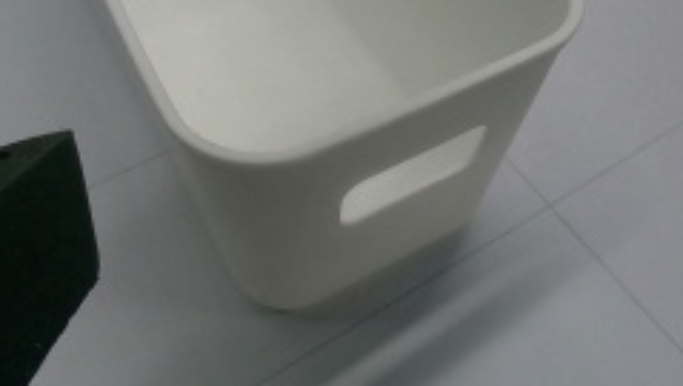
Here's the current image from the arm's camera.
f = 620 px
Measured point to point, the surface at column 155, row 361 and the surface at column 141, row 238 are 0.04 meters apart.
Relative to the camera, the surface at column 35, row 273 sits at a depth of 0.08 meters.
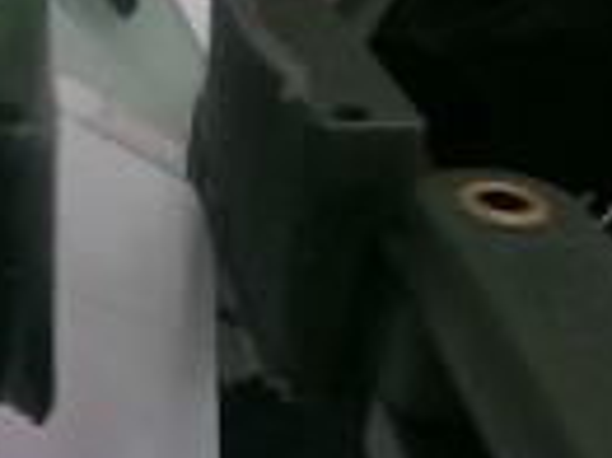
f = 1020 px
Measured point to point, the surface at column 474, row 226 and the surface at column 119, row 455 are 0.24 meters apart.
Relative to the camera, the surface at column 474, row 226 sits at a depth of 0.08 meters.
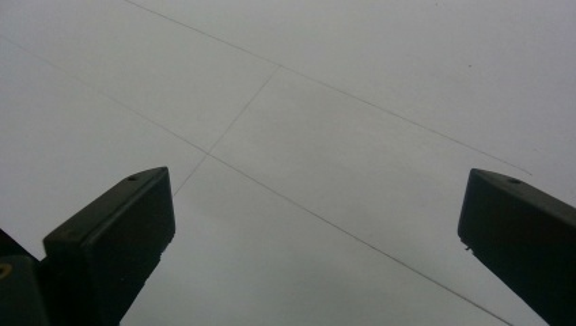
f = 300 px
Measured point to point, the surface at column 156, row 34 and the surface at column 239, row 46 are 0.08 meters apart.
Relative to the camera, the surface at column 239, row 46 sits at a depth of 0.25 meters.
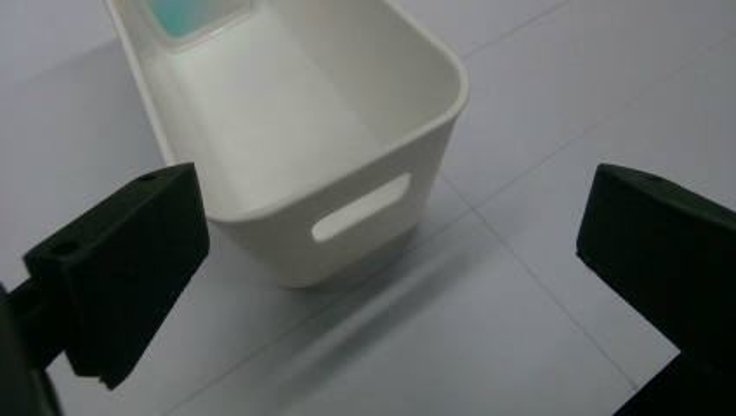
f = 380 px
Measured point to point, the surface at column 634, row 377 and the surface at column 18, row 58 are 0.43 meters apart.
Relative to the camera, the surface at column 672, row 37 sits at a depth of 0.26 meters.
